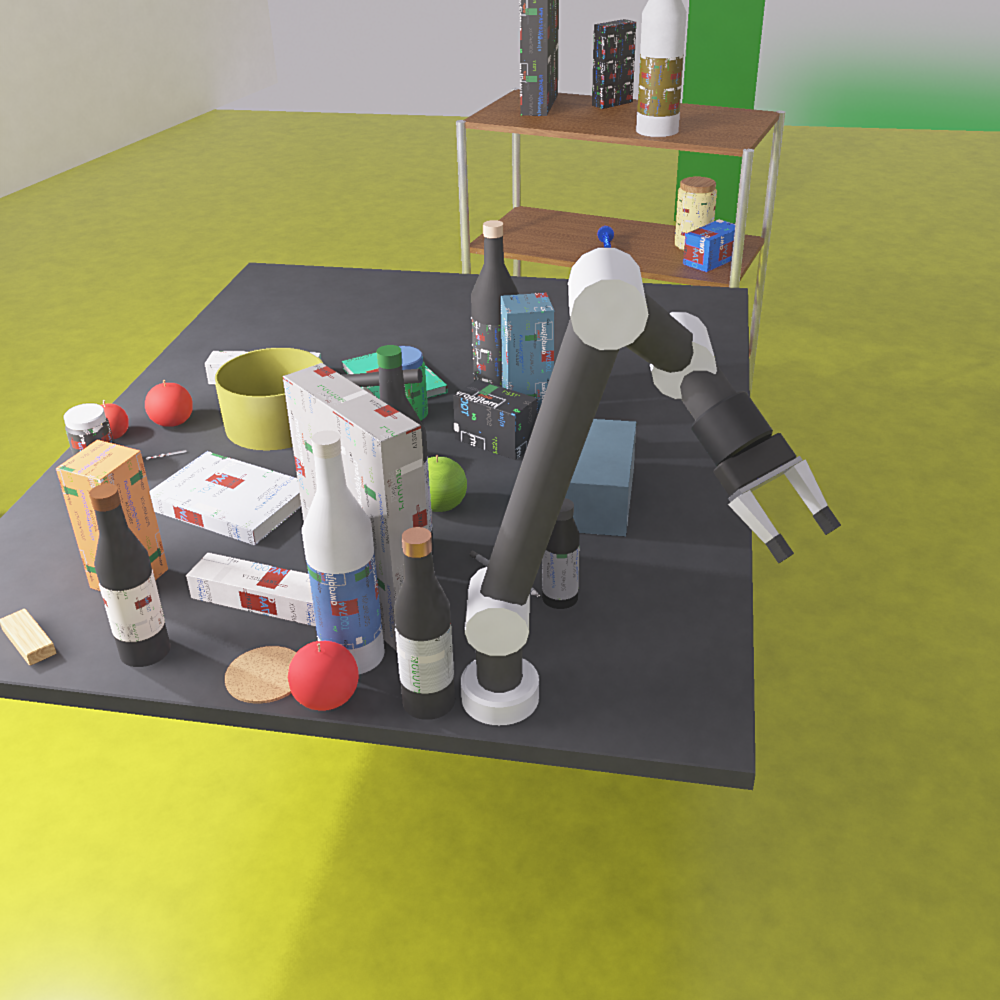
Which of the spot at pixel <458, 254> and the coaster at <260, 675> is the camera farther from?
The spot at pixel <458, 254> sits farther back.

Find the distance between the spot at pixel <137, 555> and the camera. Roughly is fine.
About 1.2m from the camera.

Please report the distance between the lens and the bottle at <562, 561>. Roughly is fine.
Roughly 1.3m.

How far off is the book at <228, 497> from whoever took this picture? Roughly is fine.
It's roughly 1.6m from the lens.

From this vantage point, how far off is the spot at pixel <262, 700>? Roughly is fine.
Somewhere near 1.3m.

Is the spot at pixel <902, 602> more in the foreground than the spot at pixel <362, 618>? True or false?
false

